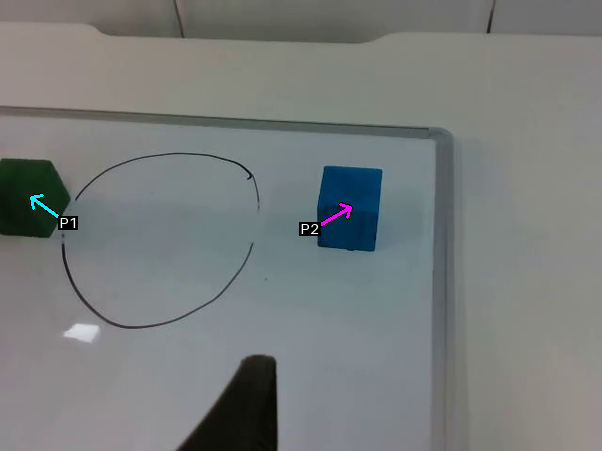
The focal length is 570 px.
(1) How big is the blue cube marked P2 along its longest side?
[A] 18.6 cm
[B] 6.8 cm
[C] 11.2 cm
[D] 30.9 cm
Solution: B
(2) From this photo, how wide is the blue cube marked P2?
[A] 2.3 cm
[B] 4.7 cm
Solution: B
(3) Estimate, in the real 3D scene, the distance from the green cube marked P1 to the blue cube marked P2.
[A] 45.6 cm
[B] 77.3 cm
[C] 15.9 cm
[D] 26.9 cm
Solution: D
